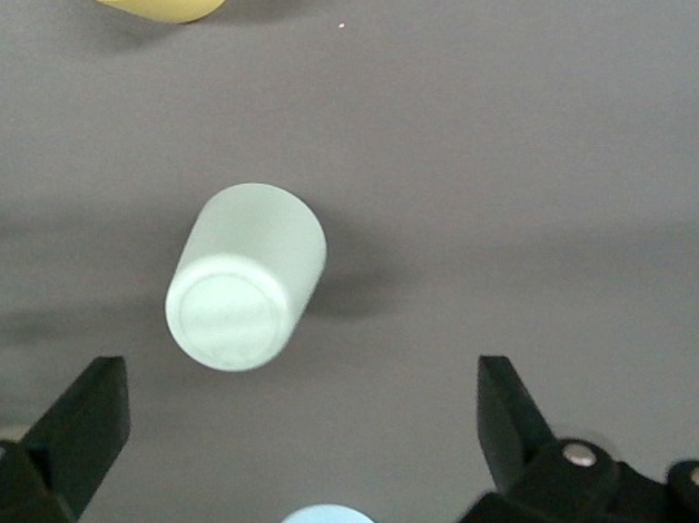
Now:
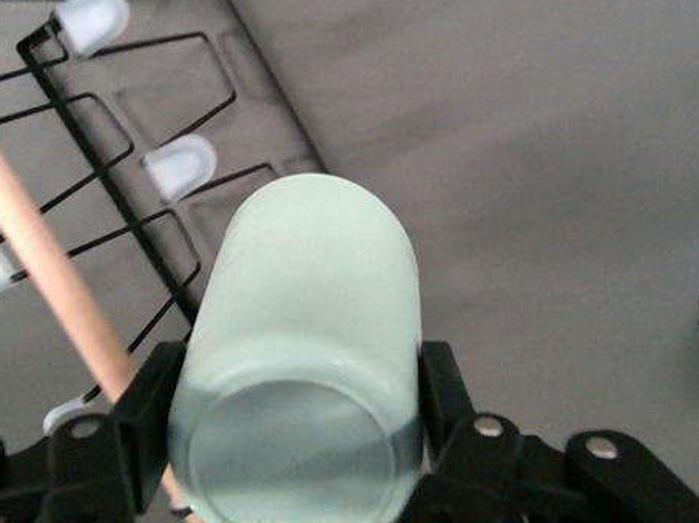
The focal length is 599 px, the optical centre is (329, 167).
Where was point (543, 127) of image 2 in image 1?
[144, 356]
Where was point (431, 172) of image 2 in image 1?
[32, 370]
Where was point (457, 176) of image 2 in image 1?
[57, 380]
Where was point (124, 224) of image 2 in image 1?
out of view
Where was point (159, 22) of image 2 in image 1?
out of view
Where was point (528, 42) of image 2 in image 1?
[138, 278]
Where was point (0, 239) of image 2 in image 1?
out of view
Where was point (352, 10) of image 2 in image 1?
out of view
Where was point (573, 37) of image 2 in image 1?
hidden
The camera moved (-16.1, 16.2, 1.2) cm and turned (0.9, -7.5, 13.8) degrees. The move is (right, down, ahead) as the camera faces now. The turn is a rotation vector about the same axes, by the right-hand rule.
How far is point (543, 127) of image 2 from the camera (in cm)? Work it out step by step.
In image 1: (144, 356)
Lens distortion: small
Without the rotation = (144, 356) rotated by (-0.9, 7.5, -13.8) degrees = (275, 390)
Disparity in x = 275 − 543 = -268 px
Pixels from centre = 275 − 329 = -54 px
Depth = (focal length × move right − pixels from centre × move ahead) ÷ disparity = (599 × (-16.1) − (-54) × 1.2) ÷ (-268) = (-9643.9 − (-64.8)) ÷ (-268) = -9579.1 ÷ (-268) = 35.7 cm
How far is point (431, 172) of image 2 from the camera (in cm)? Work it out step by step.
In image 1: (32, 370)
Lens distortion: small
Without the rotation = (32, 370) rotated by (-0.9, 7.5, -13.8) degrees = (176, 424)
Disparity in x = 176 − 431 = -255 px
Pixels from centre = 176 − 329 = -153 px
Depth = (focal length × move right − pixels from centre × move ahead) ÷ disparity = (599 × (-16.1) − (-153) × 1.2) ÷ (-255) = (-9643.9 − (-183.6)) ÷ (-255) = -9460.3 ÷ (-255) = 37.1 cm
